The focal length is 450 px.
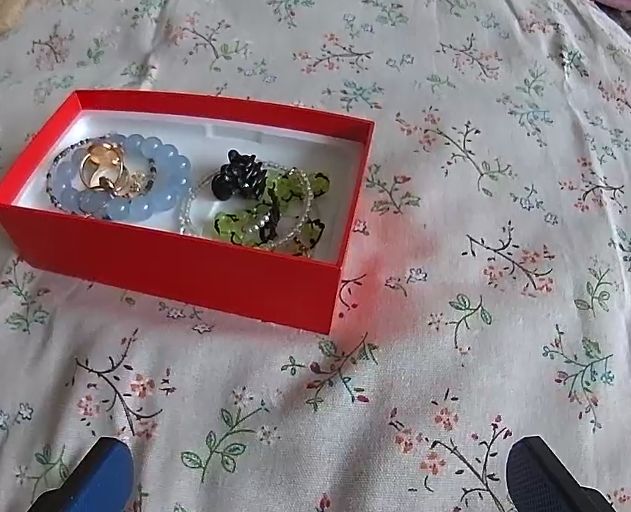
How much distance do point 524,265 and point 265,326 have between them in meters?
0.15

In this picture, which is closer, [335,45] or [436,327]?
[436,327]

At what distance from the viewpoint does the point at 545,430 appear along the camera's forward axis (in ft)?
0.59

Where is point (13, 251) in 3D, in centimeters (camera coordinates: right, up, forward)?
(-18.1, 0.8, 22.8)

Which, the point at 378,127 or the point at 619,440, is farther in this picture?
the point at 378,127

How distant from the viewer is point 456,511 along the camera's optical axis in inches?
6.39

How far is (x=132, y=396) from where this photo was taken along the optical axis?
188 mm

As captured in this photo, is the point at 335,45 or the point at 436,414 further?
the point at 335,45

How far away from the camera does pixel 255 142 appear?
0.767 ft

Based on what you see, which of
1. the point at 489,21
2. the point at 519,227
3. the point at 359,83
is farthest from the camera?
the point at 489,21

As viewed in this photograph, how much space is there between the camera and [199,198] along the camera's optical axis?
21.6 cm

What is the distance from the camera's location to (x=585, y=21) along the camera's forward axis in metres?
0.37

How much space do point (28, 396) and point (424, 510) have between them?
0.20 m

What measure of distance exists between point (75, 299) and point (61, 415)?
0.205 ft

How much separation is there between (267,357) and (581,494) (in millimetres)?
153

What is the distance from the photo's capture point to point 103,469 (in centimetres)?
8.5

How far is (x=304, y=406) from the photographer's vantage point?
18.8 centimetres

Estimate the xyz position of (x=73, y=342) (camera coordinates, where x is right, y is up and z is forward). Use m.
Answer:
(-0.123, -0.040, 0.202)

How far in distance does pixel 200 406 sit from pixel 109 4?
0.39m

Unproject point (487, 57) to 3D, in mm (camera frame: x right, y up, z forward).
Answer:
(144, 173, 340)

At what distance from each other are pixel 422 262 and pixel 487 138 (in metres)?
0.12

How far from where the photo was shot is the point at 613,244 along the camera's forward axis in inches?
9.68

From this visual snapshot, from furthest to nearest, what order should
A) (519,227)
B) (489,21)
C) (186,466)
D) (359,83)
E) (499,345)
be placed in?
(489,21)
(359,83)
(519,227)
(499,345)
(186,466)
